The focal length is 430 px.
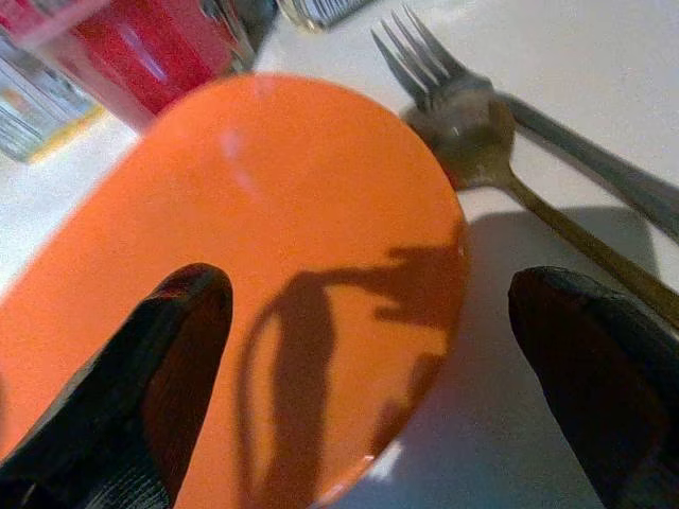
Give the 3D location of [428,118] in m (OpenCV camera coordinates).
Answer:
(0.035, -0.051, 0.168)

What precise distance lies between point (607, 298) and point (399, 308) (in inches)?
2.18

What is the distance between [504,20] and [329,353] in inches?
6.53

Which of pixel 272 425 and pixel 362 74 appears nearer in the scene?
pixel 272 425

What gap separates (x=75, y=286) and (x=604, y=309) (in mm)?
218

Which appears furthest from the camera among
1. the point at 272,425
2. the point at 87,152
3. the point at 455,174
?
the point at 87,152

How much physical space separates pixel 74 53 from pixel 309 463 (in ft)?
0.76

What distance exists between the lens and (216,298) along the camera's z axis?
0.09 metres

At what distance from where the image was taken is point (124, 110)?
0.26 metres

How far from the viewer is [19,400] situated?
0.17 metres

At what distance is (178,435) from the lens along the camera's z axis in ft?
0.24

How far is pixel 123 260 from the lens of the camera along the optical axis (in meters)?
0.20

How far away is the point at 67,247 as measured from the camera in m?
0.22

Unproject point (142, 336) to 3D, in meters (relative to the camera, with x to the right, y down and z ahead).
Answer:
(-0.031, 0.014, 0.068)

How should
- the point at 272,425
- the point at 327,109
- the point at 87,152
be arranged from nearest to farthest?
the point at 272,425, the point at 327,109, the point at 87,152

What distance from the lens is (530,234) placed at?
12.7 cm

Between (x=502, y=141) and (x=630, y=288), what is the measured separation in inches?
2.52

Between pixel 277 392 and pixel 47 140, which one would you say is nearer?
pixel 277 392

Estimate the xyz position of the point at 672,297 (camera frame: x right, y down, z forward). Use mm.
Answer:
(80, 12, 102)

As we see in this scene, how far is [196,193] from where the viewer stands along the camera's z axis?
0.21m

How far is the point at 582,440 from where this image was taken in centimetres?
7.6

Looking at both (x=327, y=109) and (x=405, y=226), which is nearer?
(x=405, y=226)

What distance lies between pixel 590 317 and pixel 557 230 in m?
0.06
